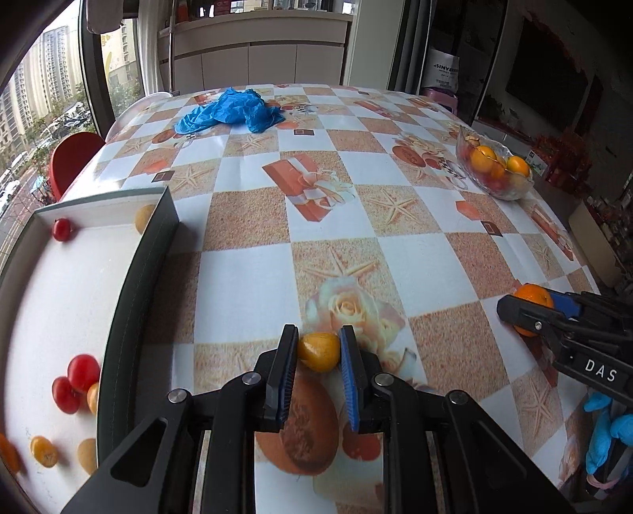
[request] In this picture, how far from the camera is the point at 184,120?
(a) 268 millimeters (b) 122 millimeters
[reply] (a) 268 millimeters
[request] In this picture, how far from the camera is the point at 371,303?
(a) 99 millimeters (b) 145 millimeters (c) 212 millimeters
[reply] (b) 145 millimeters
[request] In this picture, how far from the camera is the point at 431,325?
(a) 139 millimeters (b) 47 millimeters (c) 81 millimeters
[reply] (a) 139 millimeters
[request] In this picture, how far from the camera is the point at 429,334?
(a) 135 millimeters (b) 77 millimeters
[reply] (a) 135 millimeters
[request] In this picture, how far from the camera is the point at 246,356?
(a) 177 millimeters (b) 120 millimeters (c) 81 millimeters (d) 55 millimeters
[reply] (b) 120 millimeters
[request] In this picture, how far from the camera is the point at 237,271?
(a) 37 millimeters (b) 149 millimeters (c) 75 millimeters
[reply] (b) 149 millimeters
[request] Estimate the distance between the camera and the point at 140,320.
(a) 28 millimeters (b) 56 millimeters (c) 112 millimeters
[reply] (c) 112 millimeters
